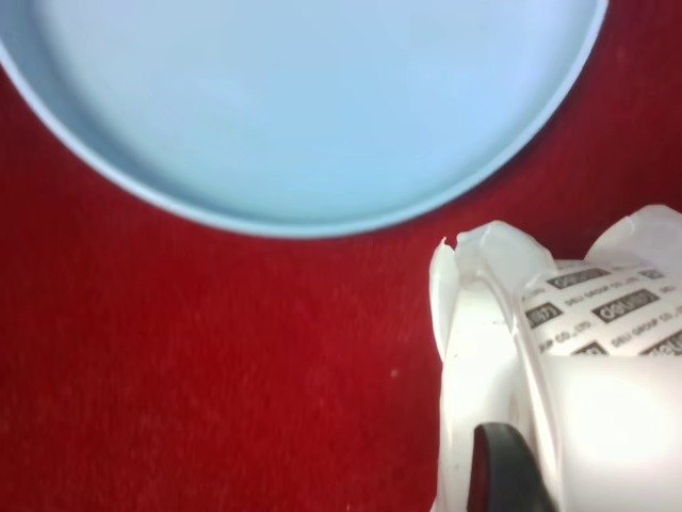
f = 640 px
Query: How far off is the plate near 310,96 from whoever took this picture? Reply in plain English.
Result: It's roughly 9.7 in from the lens.
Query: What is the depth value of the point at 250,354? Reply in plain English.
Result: About 9.6 in.
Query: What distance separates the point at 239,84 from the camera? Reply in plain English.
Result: Roughly 9.5 in.
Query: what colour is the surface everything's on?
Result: deep red
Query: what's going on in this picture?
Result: a round pale blue dish sits on a red surface, with a white object with a printed deli group label near the lower right.
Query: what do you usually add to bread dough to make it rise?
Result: yeast
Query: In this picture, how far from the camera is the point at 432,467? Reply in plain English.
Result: 9.9 in from the camera.
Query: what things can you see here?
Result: a round dish, a white object with a printed label, a dark piece at the bottom edge, a tabletop or cloth
